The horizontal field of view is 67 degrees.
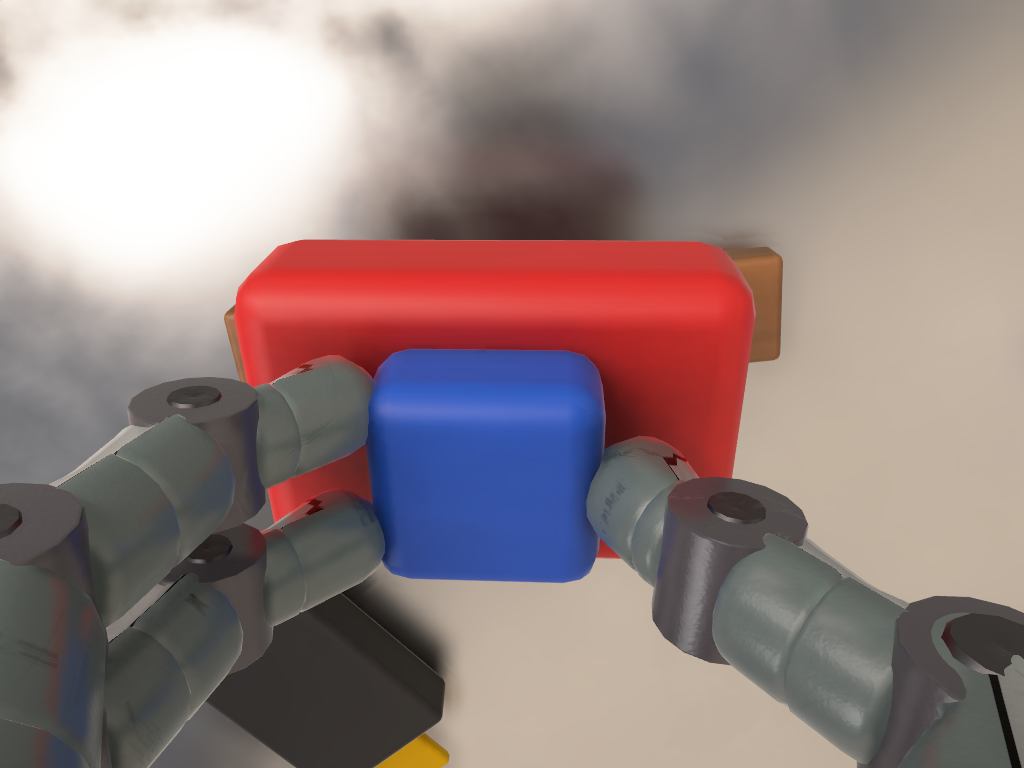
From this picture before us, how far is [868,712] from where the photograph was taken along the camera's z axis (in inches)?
3.17

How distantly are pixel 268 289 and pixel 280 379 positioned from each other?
0.025 metres

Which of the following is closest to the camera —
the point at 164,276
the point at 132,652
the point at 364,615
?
the point at 132,652

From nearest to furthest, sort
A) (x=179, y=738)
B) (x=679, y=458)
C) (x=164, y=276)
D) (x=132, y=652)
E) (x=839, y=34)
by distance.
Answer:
1. (x=132, y=652)
2. (x=679, y=458)
3. (x=839, y=34)
4. (x=164, y=276)
5. (x=179, y=738)

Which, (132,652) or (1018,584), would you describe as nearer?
(132,652)

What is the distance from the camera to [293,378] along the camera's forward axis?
0.112 metres

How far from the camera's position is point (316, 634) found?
224 millimetres

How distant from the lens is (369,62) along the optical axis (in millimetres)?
183

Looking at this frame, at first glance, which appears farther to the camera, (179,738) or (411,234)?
(179,738)

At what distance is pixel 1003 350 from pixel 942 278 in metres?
0.029

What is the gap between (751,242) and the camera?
0.200m

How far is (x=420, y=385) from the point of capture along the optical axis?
0.118 meters

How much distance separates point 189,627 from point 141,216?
133 mm

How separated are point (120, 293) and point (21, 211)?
1.17 inches

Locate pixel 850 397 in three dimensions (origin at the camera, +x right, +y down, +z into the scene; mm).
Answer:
(94, 4, 216)

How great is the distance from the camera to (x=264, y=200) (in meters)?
0.195

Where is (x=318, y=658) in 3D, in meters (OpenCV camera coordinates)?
(-0.057, 0.080, 0.228)

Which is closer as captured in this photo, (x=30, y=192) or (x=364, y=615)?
(x=30, y=192)

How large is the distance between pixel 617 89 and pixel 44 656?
0.548 feet

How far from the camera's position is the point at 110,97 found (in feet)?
0.608

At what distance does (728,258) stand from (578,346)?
0.033 metres

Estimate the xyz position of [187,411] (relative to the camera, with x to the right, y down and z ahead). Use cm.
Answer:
(-4.1, 0.3, 9.9)

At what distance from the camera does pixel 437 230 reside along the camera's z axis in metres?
0.198
